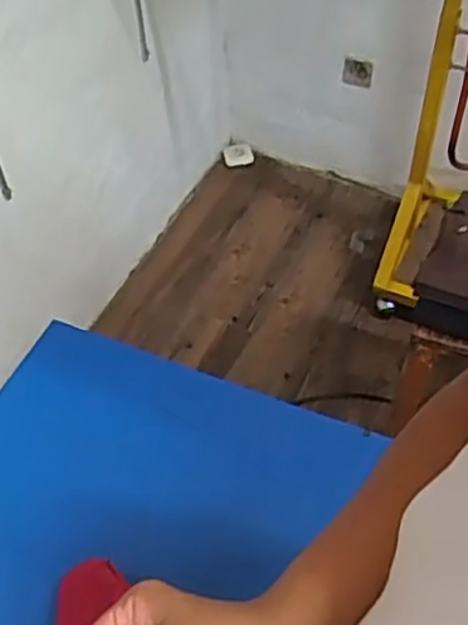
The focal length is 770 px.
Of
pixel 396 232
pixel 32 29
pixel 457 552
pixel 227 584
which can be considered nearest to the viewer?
pixel 457 552

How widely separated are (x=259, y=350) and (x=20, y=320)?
0.601m

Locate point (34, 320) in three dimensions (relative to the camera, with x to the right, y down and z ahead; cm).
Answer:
(-43.7, 2.0, 169.5)

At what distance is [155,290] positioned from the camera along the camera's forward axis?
2043 millimetres

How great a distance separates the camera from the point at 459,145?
186.2cm

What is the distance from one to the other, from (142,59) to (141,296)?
57.3cm

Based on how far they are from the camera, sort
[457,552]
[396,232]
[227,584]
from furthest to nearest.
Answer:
[396,232] → [227,584] → [457,552]

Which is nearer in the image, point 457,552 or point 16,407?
point 457,552

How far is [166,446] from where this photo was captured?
845mm

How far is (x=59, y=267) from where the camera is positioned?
1807 mm

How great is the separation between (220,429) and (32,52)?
1.021 metres

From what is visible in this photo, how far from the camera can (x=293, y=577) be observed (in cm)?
44.6

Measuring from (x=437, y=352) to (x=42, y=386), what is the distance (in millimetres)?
753

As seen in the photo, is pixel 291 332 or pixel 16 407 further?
pixel 291 332

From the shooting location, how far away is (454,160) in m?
1.930

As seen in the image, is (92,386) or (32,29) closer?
(92,386)

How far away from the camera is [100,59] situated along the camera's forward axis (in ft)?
5.610

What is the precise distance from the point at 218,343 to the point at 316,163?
0.646 meters

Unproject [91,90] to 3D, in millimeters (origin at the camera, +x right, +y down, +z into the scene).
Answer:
(-315, -486, 1741)

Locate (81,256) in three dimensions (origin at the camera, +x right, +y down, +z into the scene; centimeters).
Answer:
(-36.8, -13.2, 187.4)

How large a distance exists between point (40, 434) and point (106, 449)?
0.074 metres

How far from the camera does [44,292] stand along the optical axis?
69.44 inches

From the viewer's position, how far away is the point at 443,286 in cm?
131.5
